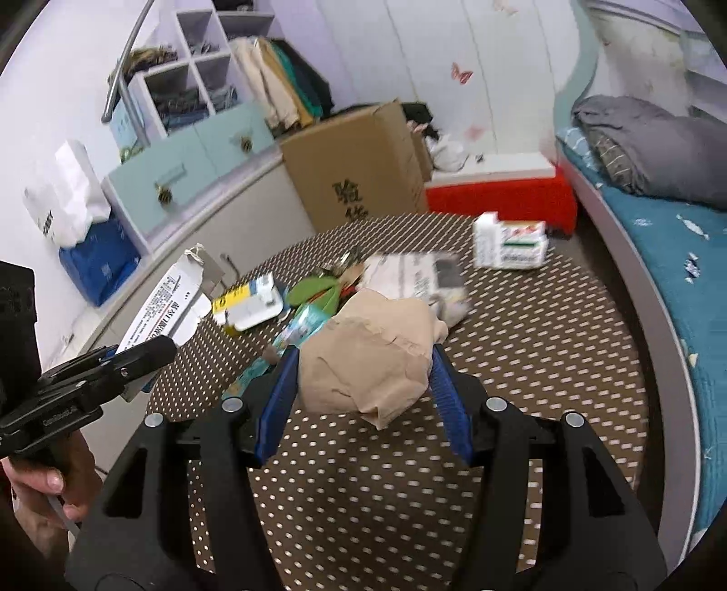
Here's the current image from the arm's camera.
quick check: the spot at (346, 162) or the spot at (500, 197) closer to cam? spot at (346, 162)
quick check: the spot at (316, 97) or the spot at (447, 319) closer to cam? spot at (447, 319)
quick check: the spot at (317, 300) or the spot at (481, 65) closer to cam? spot at (317, 300)
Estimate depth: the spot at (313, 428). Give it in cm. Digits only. 20.9
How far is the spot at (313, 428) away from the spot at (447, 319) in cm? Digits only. 14.5
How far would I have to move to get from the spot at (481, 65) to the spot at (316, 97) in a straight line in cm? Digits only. 87.8
